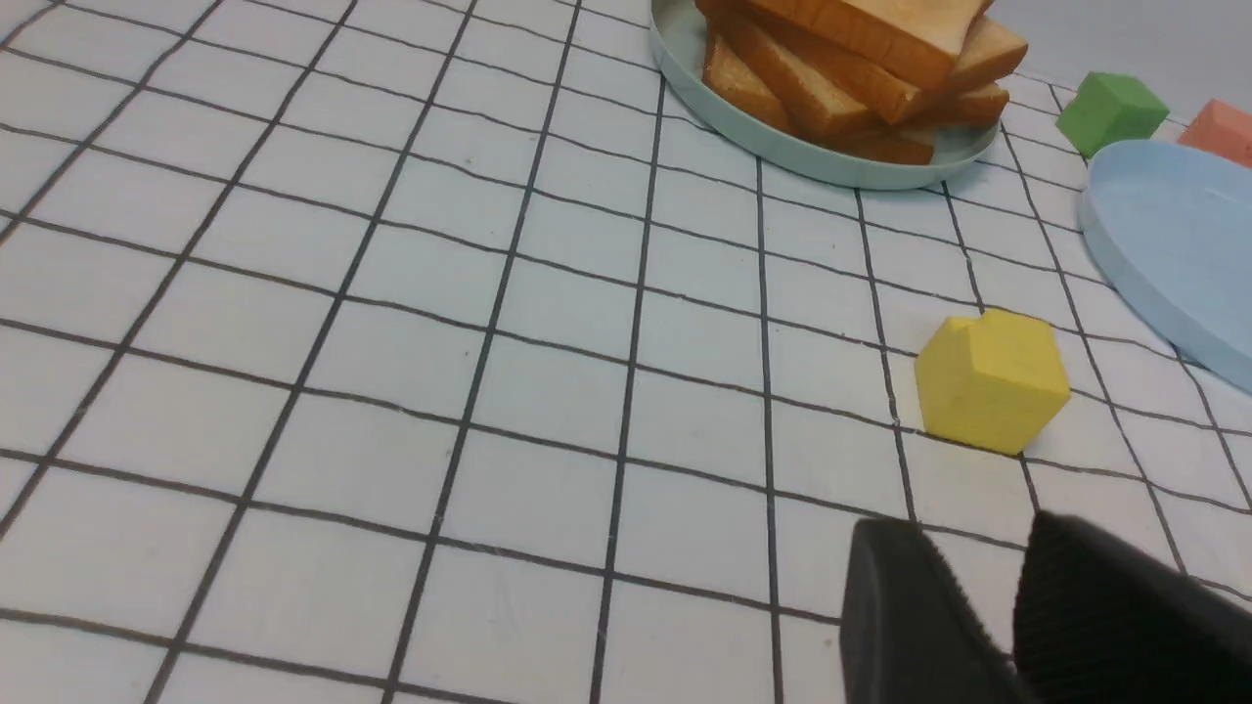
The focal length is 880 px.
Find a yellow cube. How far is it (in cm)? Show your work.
Position in the image: (993, 382)
Opposite edges: (917, 359), (1068, 398)
Size in pixels = √((1068 - 917)² + (398 - 359)²) = 156 px
Actual size ≈ 5.8 cm
Distance = focal length · actual size / size in pixels = 880 · 5.8 / 156 = 32.7 cm
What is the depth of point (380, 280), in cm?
30.3
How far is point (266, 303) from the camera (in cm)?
28.2
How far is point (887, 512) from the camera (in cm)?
29.9
